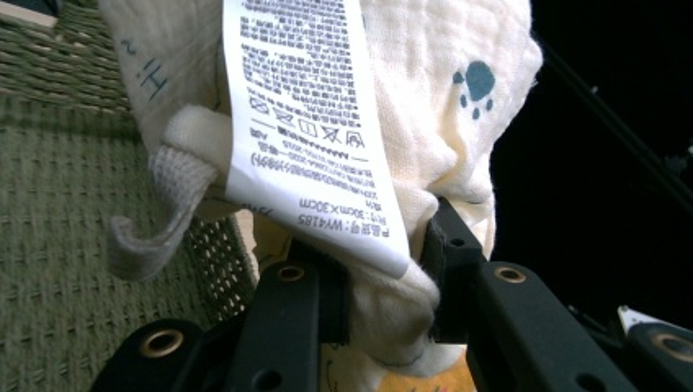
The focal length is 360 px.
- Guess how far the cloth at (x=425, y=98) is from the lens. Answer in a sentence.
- By my estimate, the cloth at (x=425, y=98) is 9.0 centimeters from the camera.
